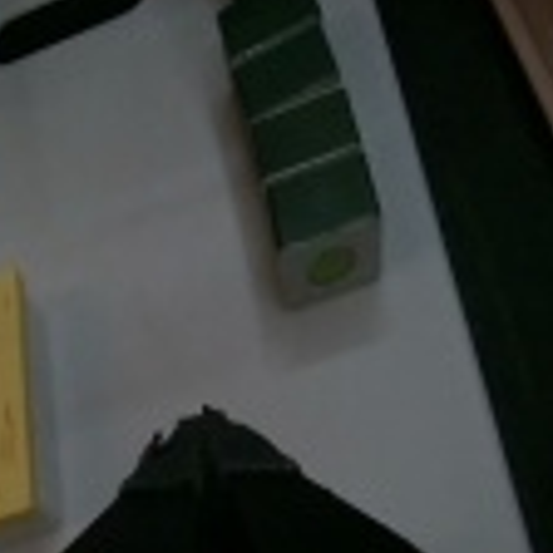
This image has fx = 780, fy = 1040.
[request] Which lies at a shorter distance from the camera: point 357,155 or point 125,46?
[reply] Point 357,155.
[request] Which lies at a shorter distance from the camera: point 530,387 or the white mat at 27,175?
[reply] Point 530,387.
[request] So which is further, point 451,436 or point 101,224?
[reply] Point 101,224.
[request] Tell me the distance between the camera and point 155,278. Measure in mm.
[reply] ~326 millimetres.
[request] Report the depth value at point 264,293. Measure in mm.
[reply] ~316 millimetres.
